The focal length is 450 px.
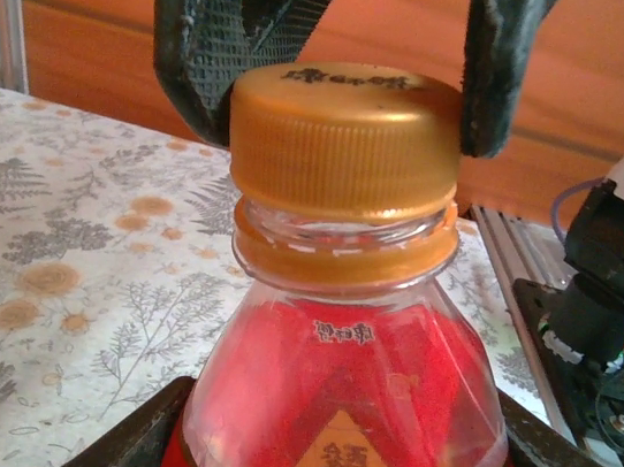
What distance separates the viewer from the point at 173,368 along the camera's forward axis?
289 mm

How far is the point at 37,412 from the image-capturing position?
0.794 ft

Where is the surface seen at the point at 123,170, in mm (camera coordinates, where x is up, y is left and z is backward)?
(71, 214, -516)

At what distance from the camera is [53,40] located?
672 mm

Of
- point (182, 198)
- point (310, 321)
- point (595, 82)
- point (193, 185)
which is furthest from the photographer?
point (595, 82)

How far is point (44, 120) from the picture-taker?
586 millimetres

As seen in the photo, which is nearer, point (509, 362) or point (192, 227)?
point (509, 362)

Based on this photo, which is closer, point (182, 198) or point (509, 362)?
point (509, 362)

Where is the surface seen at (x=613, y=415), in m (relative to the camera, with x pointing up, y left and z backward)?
(-0.138, -0.227, -0.328)

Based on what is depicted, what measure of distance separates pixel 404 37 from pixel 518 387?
45.0 centimetres

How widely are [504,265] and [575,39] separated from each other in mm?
301

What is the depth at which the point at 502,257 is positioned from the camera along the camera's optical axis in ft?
1.794

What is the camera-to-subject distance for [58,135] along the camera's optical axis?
55.7cm

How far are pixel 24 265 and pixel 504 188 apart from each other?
0.606 meters

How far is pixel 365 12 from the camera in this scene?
1.912 feet

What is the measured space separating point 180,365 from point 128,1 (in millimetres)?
556

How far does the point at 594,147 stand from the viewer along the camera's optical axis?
618 mm

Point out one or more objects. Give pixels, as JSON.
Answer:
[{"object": "orange cap", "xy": [344, 142]}]
